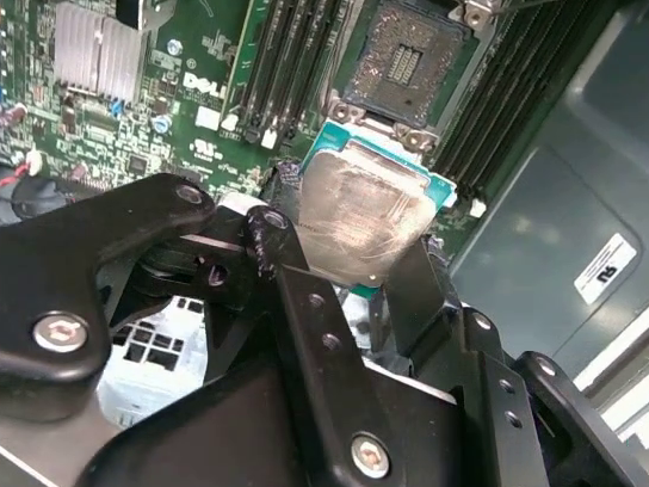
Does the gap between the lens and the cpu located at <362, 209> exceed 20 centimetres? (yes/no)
no
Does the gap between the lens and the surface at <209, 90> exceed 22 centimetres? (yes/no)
yes
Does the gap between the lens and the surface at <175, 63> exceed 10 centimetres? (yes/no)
yes
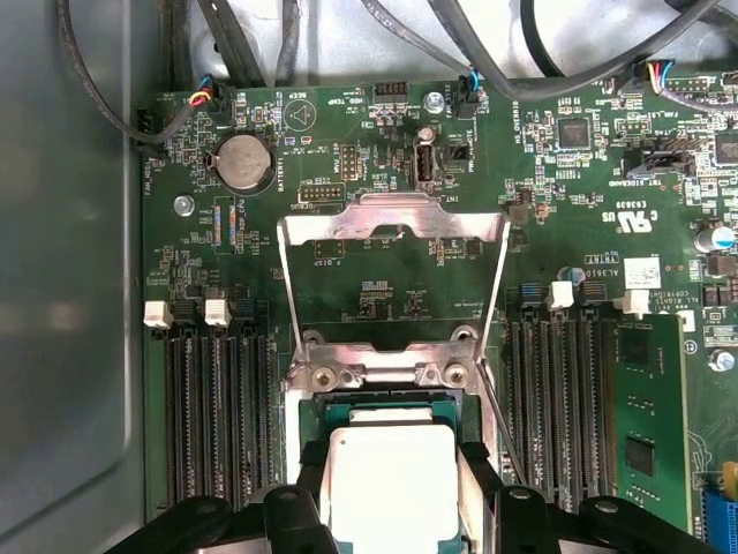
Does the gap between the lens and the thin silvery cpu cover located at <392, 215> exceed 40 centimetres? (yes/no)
no
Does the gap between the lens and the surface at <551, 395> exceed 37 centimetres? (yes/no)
no
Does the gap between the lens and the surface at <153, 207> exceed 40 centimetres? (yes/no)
no
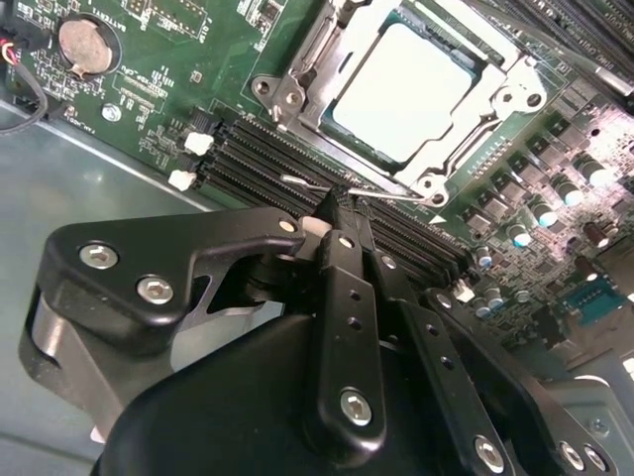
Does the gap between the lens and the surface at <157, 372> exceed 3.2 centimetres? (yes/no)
yes
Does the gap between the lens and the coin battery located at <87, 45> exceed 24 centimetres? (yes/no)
no
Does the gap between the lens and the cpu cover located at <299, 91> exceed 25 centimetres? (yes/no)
no
